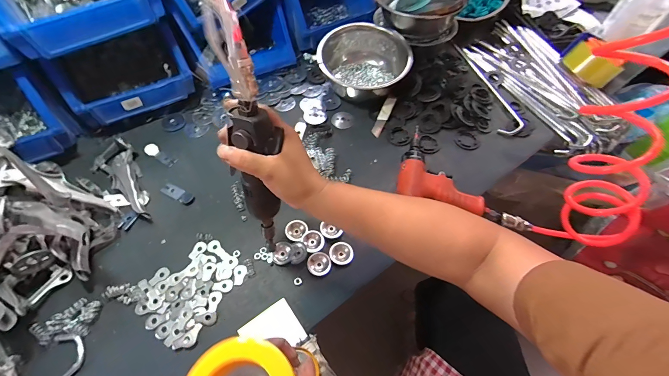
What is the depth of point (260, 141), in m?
0.335
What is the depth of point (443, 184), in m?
0.512
